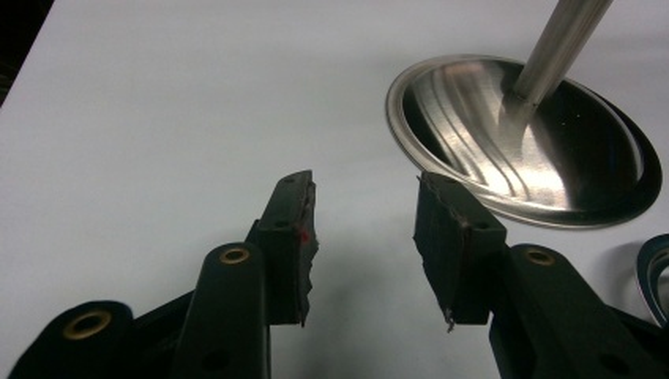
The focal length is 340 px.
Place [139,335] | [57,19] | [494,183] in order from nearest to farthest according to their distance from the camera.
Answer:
[139,335]
[494,183]
[57,19]

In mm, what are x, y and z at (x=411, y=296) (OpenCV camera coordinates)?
(28, 39, 126)

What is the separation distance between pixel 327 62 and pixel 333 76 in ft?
0.058

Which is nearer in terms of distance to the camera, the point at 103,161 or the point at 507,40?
the point at 103,161

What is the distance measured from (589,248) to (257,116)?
0.170 m

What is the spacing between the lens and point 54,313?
115 millimetres

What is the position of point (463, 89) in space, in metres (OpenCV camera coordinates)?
(0.078, -0.061, 0.209)

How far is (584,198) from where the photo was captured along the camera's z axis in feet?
0.517

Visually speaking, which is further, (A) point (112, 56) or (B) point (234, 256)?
(A) point (112, 56)

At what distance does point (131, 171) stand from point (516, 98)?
20.0cm

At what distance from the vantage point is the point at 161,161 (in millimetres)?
163

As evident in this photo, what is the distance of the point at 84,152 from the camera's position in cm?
16.4

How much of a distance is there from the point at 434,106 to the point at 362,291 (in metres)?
0.121

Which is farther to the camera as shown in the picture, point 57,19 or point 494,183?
point 57,19

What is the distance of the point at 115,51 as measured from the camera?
0.734ft

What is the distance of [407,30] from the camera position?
0.268 meters

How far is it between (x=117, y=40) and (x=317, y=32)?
13.9 centimetres

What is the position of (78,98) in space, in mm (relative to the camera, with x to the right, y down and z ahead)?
(-143, -51, 189)

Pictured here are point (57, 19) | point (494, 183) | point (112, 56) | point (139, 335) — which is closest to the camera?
point (139, 335)

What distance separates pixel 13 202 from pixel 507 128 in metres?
0.235

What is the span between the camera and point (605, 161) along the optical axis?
0.173 m

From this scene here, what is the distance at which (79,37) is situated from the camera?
23.2 centimetres

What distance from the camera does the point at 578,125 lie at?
0.616 feet
